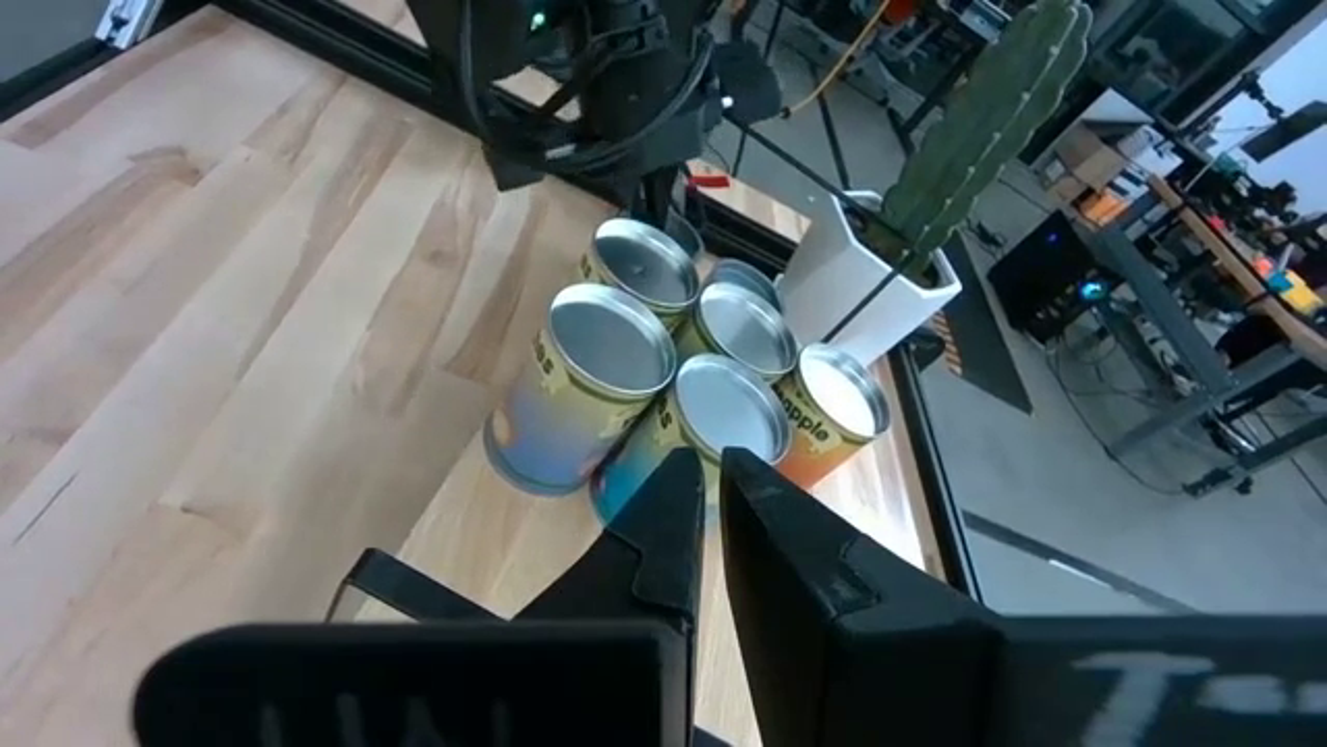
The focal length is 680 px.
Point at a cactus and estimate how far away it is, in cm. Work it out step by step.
Pixel: (1025, 69)
Edge pixels: (950, 102), (1015, 154)
Apparent size = √((1015 − 950)² + (154 − 102)²) = 83 px
True size ≈ 6.1 cm
Depth = focal length × true size ÷ apparent size = 680 × 6.1 ÷ 83 = 50.0 cm
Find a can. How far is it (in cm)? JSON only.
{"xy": [602, 366], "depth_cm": 30.7}
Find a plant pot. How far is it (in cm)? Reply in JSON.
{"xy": [836, 272], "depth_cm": 56.3}
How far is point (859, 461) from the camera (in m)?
0.588
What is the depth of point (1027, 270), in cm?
343.5
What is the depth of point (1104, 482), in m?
2.740
